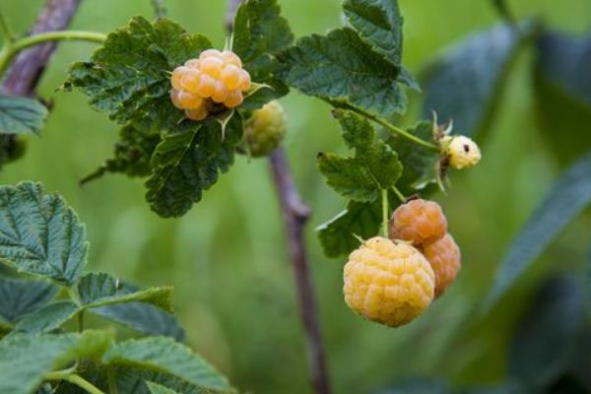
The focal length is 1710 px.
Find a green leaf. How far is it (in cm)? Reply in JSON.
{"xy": [137, 72], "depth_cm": 38.1}
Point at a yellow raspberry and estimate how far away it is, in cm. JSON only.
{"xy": [388, 282], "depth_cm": 36.7}
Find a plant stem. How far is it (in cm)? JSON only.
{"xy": [385, 212], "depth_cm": 38.3}
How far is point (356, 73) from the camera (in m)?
0.397
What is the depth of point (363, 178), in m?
0.390
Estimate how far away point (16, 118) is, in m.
0.416
